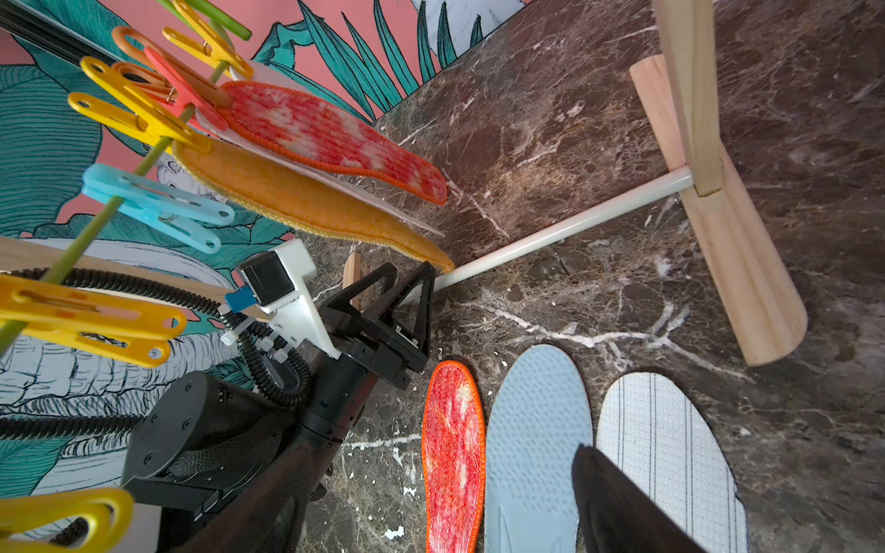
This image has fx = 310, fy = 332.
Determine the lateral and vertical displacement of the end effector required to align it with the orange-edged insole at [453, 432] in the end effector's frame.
Right: 0.5 inches, then down: 6.4 inches.

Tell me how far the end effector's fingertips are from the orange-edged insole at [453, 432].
8.6 inches.

